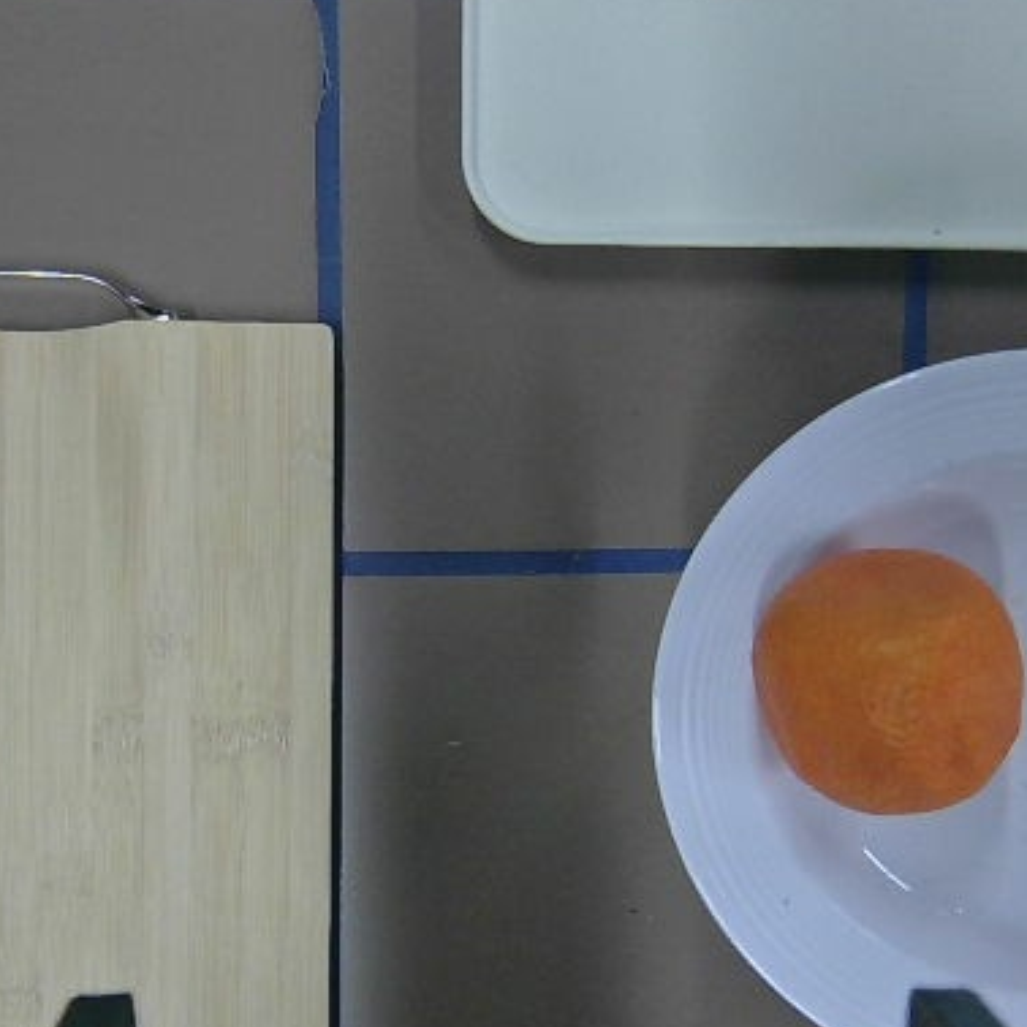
Is the left half of the image free of the orange @ (889, 677)?
Yes.
If you cut the picture in two and binned the half without the orange @ (889, 677), which half, left or right, did you bin?
Left.
